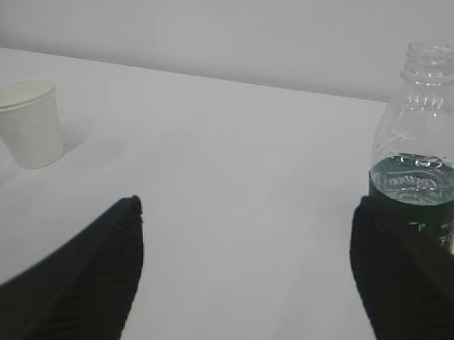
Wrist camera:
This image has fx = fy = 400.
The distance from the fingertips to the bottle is 0.165 m.
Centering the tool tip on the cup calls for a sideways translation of 0.222 m to the left.
